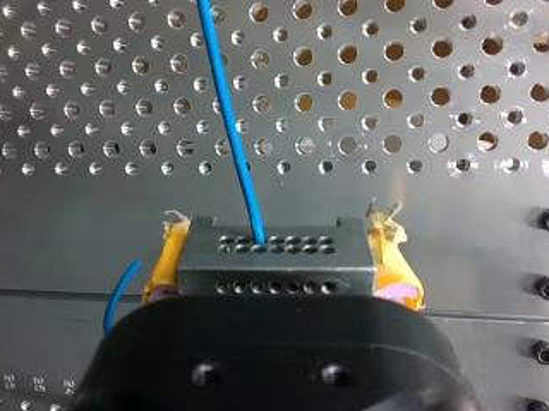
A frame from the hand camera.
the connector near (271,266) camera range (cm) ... 11
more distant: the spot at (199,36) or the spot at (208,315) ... spot at (199,36)
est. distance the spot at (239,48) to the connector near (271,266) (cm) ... 18
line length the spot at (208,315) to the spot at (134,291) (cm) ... 23
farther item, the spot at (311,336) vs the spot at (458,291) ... spot at (458,291)
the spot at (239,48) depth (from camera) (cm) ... 26
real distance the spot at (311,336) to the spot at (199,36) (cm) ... 22
